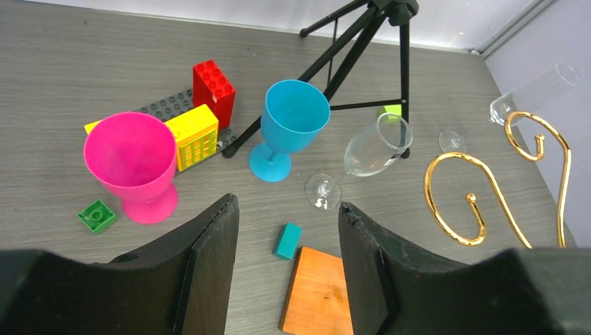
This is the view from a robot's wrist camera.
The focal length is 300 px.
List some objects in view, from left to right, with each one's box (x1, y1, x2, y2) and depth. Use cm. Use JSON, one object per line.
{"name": "green toy brick", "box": [78, 200, 117, 234], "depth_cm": 40.0}
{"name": "pink plastic goblet", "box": [84, 112, 178, 224], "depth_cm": 35.9}
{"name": "gray toy baseplate", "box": [135, 88, 236, 174], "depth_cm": 49.3}
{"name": "yellow toy brick", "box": [165, 104, 219, 172], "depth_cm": 38.7}
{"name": "red toy brick", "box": [193, 60, 236, 130], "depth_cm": 42.1}
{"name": "blue plastic goblet", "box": [249, 80, 330, 182], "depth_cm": 44.2}
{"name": "teal block", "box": [274, 223, 302, 260], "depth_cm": 44.6}
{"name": "wooden block", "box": [280, 246, 353, 335], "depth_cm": 43.4}
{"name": "clear wine glass", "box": [305, 113, 413, 209], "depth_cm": 35.8}
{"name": "green toy brick", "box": [378, 105, 401, 122], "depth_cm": 63.1}
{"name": "clear wine glass", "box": [438, 130, 466, 153], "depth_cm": 67.8}

